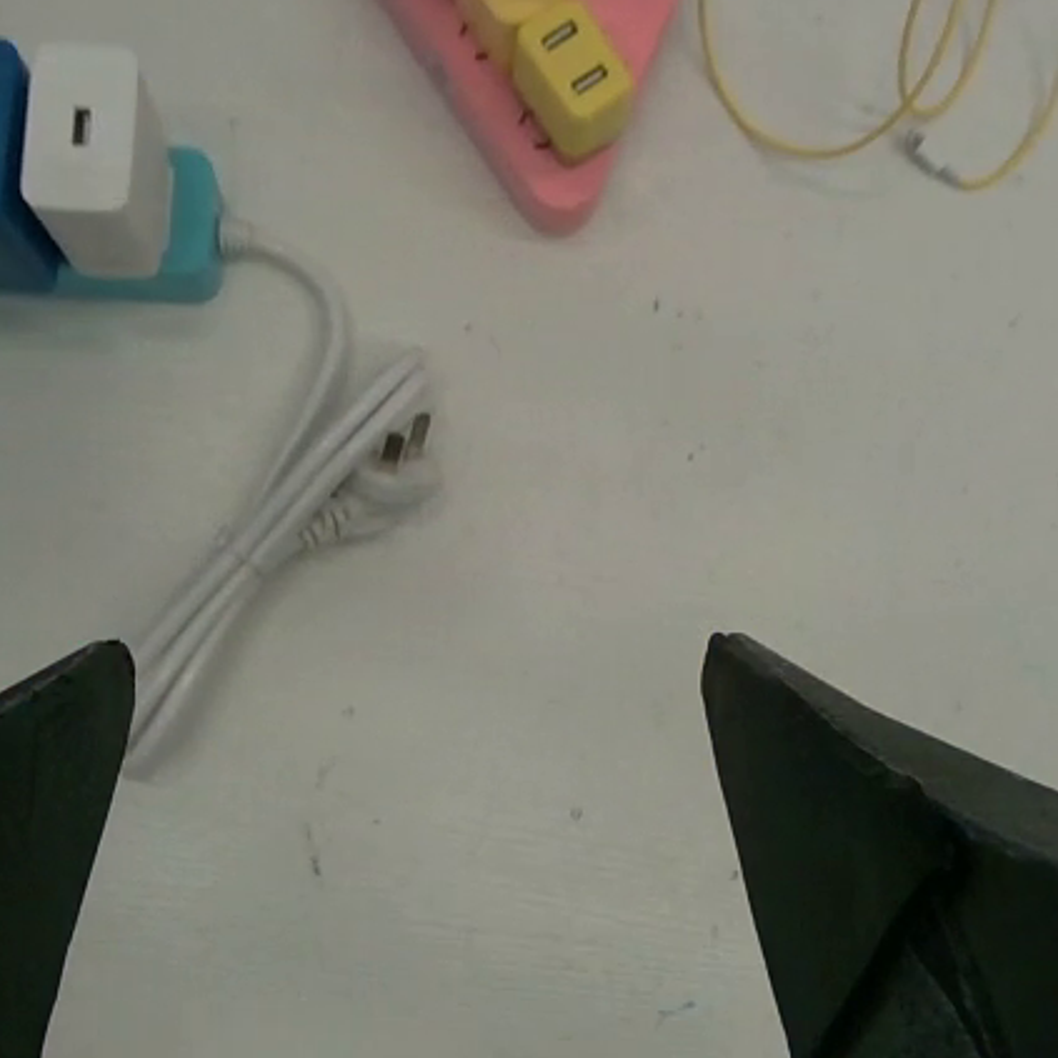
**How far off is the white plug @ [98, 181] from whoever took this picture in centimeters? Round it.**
29

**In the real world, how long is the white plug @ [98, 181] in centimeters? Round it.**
7

